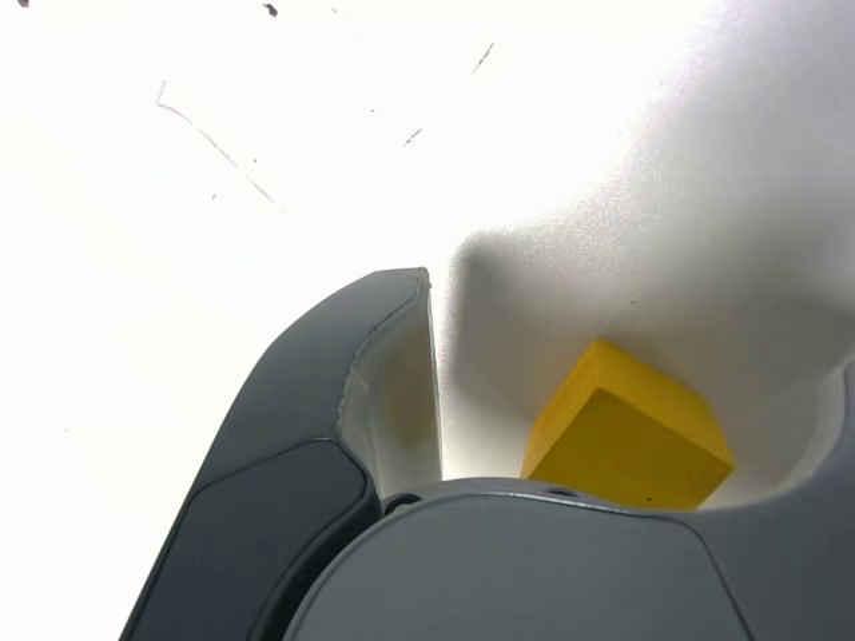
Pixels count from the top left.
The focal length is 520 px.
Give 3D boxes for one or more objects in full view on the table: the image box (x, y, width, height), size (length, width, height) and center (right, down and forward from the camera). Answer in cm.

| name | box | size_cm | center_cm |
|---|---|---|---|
| yellow cube | [521, 339, 214, 170] | [4.1, 3.5, 4.0] | [5.7, 3.2, 15.4] |

